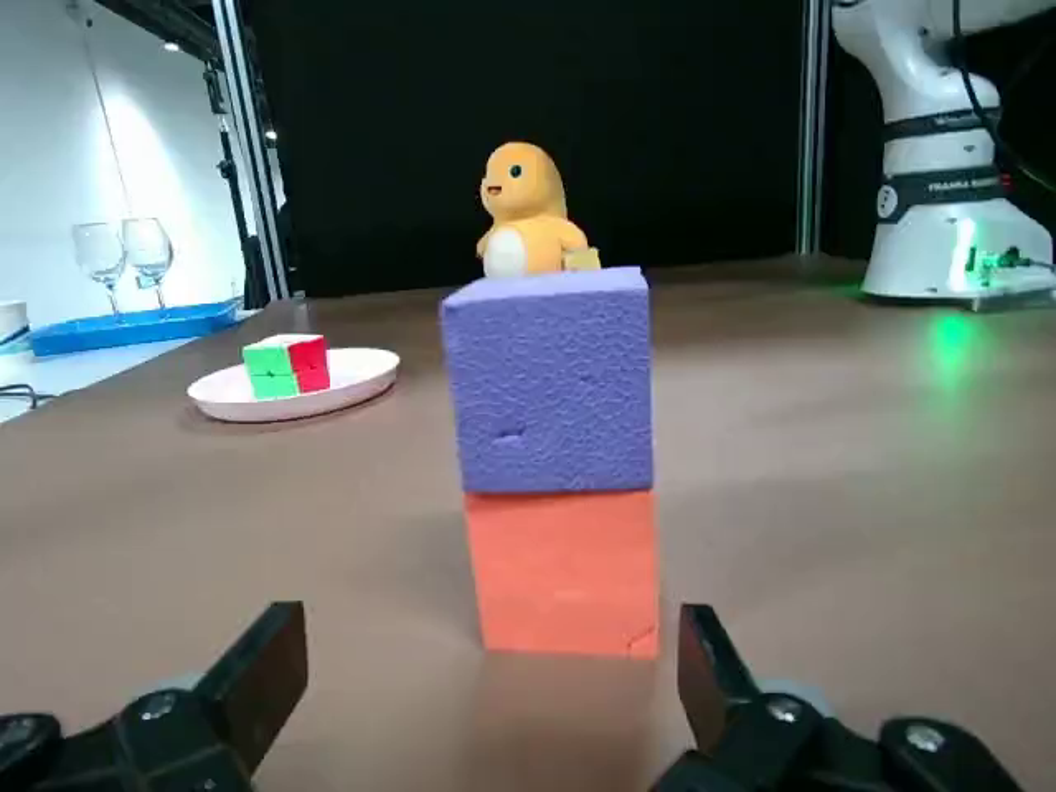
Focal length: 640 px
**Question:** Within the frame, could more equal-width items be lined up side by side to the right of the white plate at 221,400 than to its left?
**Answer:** yes

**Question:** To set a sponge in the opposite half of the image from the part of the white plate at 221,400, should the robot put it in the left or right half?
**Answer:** right

